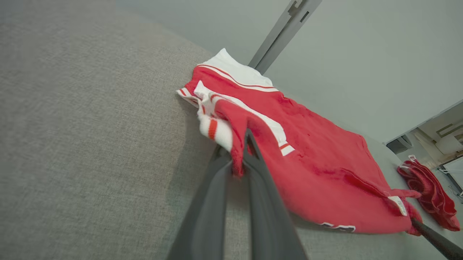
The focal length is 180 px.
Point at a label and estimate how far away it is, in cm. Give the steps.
Location: (394, 198)
Opposite edges: (392, 196), (407, 213)
Size in the image = sqrt((407 - 392)**2 + (213 - 196)**2) = 23 px
Real size ~ 3.5 cm
Depth = focal length * real size / size in the image = 180 * 3.5 / 23 = 27.4 cm
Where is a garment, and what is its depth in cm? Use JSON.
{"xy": [335, 190], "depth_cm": 24.0}
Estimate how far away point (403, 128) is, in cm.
95.2
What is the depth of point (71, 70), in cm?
16.4
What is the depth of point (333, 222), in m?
0.193
